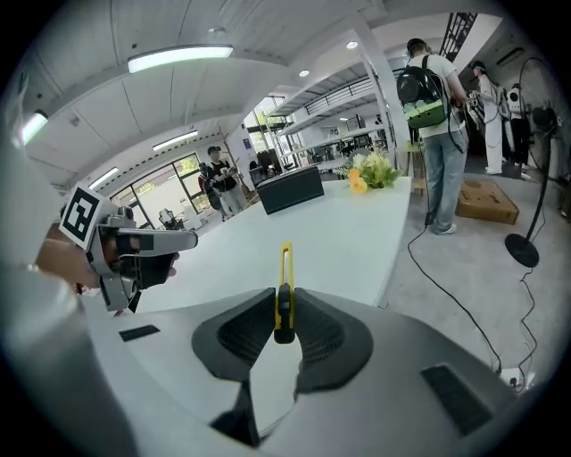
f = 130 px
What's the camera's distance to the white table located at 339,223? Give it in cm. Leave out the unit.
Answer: 26.0
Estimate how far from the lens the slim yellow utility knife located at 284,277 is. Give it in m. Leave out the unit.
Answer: 0.129
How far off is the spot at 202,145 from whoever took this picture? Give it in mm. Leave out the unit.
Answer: 4136
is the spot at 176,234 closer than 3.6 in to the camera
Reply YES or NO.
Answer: NO
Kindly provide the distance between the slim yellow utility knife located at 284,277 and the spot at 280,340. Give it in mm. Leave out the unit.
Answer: 59
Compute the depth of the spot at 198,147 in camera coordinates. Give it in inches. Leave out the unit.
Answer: 160.0
